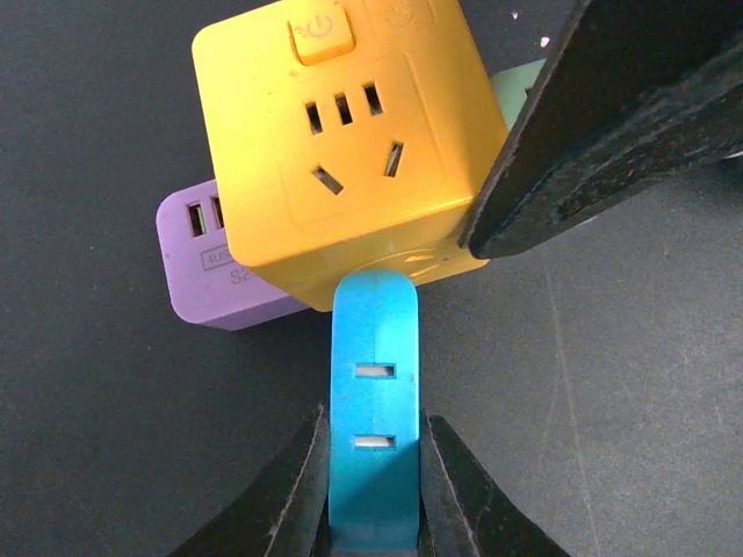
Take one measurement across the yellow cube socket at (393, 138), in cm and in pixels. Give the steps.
Real size ≈ 5.7 cm
Opposite edges: (214, 172), (502, 118)
Size in pixels = √((502 - 214)² + (172 - 118)²) = 293 px
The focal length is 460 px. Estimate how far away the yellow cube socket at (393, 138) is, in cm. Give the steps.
Depth = focal length × real size / size in pixels = 460 × 5.7 / 293 = 8.9 cm
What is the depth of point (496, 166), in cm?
7.8
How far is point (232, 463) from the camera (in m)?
0.171
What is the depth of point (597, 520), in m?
0.151
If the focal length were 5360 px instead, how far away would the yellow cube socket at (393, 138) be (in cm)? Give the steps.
Depth = focal length × real size / size in pixels = 5360 × 5.7 / 293 = 104.3 cm
